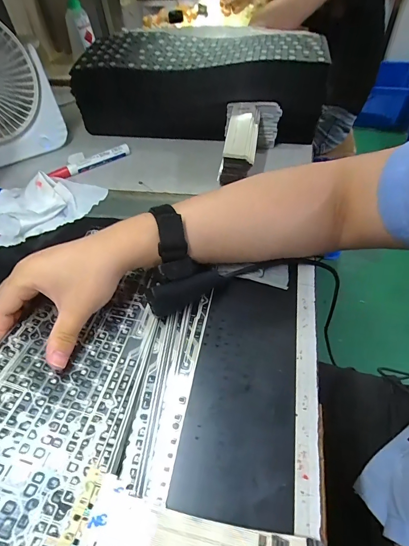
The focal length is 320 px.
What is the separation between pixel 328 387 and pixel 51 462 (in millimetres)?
410

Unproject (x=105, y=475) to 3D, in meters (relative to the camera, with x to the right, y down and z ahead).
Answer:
(-0.069, 0.142, 0.219)

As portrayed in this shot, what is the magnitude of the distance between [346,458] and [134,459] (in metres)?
0.324

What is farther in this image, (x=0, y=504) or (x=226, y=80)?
(x=226, y=80)

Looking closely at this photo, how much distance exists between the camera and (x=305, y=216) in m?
0.314

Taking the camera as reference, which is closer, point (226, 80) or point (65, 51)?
point (226, 80)

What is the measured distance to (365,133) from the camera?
7.249ft

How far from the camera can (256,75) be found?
0.461m

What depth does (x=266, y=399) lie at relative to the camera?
0.264 metres

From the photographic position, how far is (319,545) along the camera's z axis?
0.664 feet

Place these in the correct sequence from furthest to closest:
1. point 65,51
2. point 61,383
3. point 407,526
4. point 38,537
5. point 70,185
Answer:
point 65,51
point 70,185
point 407,526
point 61,383
point 38,537

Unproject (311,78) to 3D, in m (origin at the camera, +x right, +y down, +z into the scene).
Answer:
(0.149, -0.270, 0.458)

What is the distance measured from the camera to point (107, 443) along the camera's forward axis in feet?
0.770

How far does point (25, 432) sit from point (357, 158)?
372mm

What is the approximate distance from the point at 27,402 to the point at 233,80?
0.470 metres

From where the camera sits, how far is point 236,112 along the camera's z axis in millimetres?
460

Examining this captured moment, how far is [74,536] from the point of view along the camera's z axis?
0.193m

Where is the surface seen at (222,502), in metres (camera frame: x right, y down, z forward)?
(0.012, 0.159, 0.218)

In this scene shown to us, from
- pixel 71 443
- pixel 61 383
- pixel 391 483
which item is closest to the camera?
pixel 71 443

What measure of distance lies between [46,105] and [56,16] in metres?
0.500

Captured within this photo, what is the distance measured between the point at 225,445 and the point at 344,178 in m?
0.259

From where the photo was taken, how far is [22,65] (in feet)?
1.501

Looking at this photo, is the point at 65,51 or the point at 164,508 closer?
the point at 164,508
